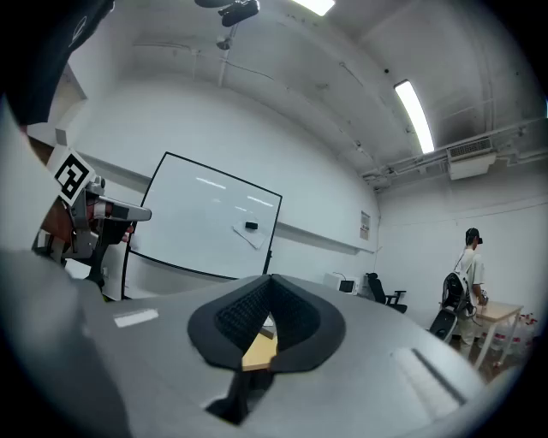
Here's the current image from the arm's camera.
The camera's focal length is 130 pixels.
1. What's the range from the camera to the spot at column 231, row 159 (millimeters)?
1371 mm from the camera.
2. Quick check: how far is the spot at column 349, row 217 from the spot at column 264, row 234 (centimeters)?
They're about 184.7 cm apart.
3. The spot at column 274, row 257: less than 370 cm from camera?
yes
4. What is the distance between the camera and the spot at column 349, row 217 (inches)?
The spot at column 349, row 217 sits about 88.6 in away.
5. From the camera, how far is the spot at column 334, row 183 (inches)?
Approximately 84.9 in.
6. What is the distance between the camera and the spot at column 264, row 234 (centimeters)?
The camera is 124.1 cm from the spot at column 264, row 234.
